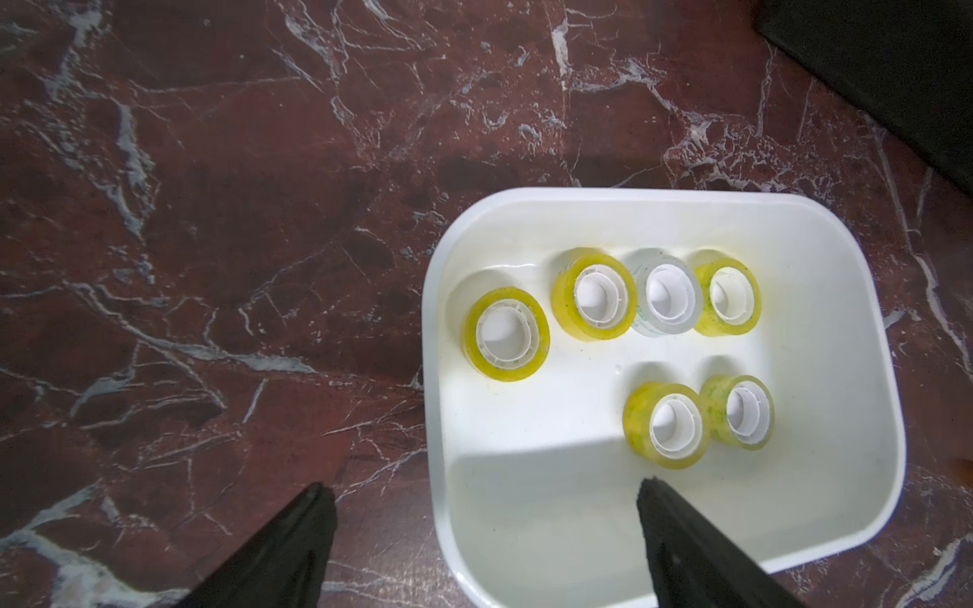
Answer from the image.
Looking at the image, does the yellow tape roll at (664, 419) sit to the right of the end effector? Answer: Yes.
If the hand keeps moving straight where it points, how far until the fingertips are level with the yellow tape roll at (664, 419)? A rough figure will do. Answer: 10 centimeters.
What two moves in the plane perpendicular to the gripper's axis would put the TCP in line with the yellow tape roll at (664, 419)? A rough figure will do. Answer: 11 centimeters to the right and 7 centimeters down.
